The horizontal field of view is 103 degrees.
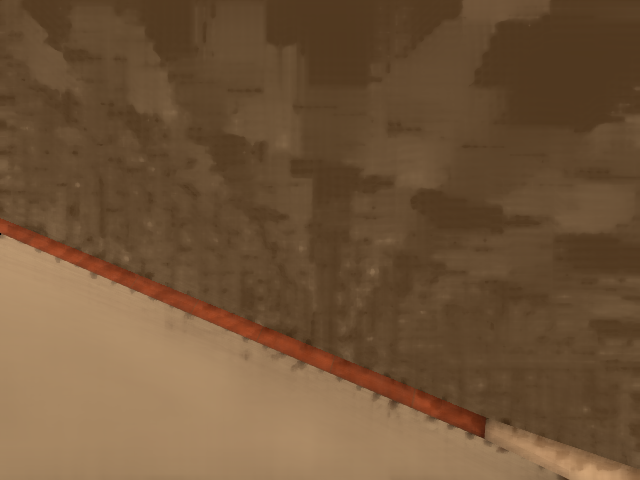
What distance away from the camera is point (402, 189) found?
86 mm

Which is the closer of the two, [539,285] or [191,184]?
[539,285]

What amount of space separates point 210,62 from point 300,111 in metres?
0.028

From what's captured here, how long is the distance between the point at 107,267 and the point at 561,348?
2.328 m

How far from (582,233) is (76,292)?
20.62 inches

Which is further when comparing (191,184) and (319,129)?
(191,184)

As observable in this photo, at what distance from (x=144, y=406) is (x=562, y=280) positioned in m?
0.173

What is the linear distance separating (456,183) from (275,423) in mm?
162

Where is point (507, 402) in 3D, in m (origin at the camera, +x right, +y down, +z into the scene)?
(0.355, 0.308, 0.478)

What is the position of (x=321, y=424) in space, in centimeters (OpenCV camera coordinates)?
(0.1, 14.2, 19.5)

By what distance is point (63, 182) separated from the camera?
0.249 meters

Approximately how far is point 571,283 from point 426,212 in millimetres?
64

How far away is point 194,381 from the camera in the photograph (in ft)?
0.550

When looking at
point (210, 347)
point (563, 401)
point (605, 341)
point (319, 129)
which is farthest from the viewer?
point (210, 347)

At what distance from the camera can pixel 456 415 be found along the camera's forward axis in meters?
1.370

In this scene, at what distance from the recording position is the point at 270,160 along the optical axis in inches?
3.87

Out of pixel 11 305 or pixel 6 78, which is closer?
pixel 6 78

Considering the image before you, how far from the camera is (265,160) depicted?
0.326ft

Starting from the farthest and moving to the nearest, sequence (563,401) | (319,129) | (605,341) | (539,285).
(563,401), (605,341), (539,285), (319,129)

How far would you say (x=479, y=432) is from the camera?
133.5 centimetres

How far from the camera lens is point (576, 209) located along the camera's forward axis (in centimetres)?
6.8

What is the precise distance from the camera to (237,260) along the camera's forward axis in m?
0.268

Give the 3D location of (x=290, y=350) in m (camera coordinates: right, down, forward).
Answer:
(-0.178, 0.668, 1.528)
